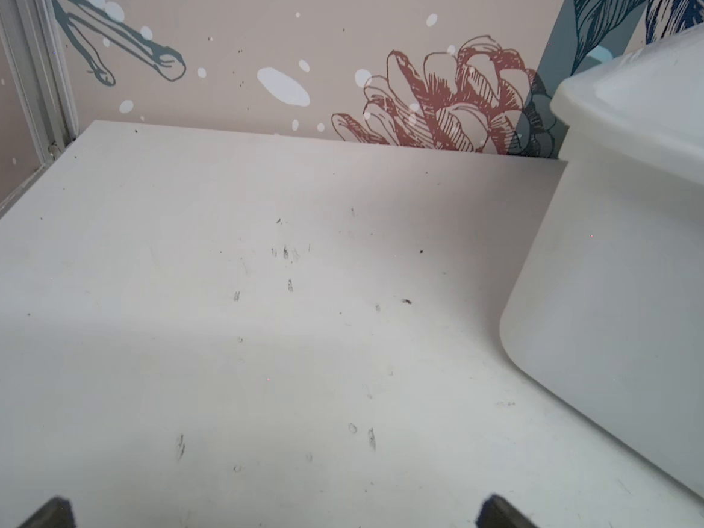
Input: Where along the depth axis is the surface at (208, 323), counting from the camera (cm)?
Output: 25.0 cm, roughly.
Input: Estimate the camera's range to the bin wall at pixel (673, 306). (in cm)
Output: The bin wall at pixel (673, 306) sits about 19.3 cm away.
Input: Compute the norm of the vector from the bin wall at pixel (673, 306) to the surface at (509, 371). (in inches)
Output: About 3.8 in.
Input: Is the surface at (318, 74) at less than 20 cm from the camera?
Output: No.
